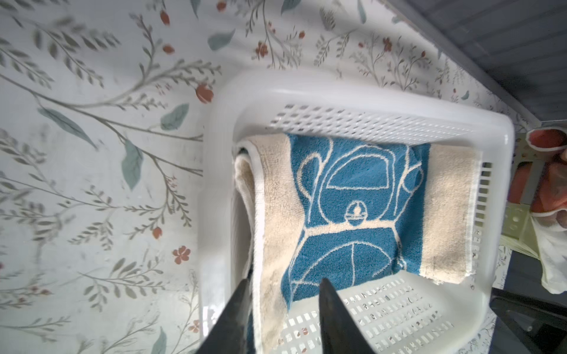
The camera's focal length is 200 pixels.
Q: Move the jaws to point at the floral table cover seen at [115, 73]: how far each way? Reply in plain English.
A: Jog 13.6 centimetres to the left and 8.6 centimetres up.
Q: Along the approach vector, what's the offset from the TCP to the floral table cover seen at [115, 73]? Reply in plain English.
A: Still 12.2 centimetres.
